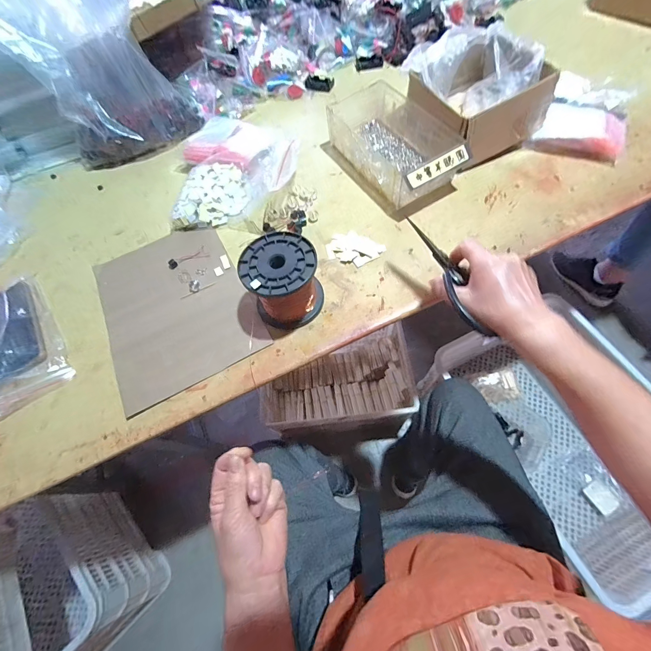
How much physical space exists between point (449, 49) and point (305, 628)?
91.7 cm

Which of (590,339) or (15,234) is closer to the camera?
(15,234)

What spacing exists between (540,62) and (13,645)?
137.7 cm

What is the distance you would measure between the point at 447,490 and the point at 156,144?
846mm

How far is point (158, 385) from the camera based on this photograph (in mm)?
419

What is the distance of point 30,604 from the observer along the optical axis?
89.8 centimetres

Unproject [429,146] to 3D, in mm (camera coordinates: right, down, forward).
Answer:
(181, -311, 550)

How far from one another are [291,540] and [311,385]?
0.52m

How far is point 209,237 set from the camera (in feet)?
1.75

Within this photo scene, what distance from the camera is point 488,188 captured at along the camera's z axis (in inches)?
20.81

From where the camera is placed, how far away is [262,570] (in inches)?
11.55

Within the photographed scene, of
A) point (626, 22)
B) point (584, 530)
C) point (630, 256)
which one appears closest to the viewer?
point (626, 22)

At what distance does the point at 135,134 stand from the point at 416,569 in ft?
2.81

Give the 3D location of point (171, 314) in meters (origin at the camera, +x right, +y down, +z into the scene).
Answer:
(-0.228, -0.017, 0.470)

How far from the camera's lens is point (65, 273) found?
1.730 ft

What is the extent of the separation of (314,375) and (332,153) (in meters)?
0.64

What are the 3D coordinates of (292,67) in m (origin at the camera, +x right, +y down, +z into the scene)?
(-0.074, -0.575, 0.705)

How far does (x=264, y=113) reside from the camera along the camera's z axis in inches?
26.59

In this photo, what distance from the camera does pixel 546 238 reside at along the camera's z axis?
1.552ft

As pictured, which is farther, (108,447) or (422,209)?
(422,209)

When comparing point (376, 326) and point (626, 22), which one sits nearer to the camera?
point (376, 326)

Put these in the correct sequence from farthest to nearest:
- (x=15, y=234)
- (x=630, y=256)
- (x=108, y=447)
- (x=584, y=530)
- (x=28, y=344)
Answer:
(x=630, y=256)
(x=584, y=530)
(x=15, y=234)
(x=28, y=344)
(x=108, y=447)

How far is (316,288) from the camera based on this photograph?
46.0cm
